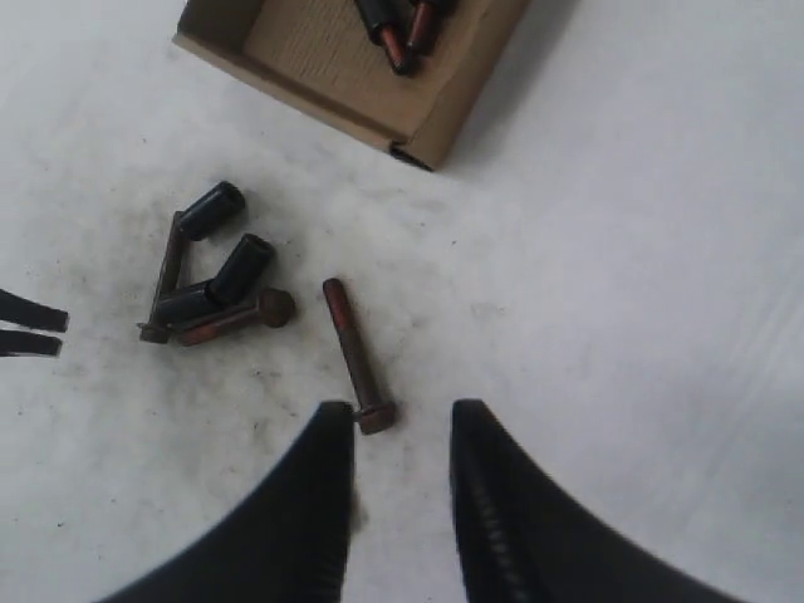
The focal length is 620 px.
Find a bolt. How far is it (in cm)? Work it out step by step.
Location: (374, 415)
Endpoints: (323, 289), (383, 430)
Size in pixels = sqrt((383 - 323)**2 + (430 - 289)**2) = 153 px
Real size ~ 7.2 cm
Depth = focal length * real size / size in pixels = 620 * 7.2 / 153 = 29.2 cm
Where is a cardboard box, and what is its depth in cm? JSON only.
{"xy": [305, 50], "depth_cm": 32.6}
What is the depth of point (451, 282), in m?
0.273
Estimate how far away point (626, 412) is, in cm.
23.4
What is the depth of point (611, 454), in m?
0.235
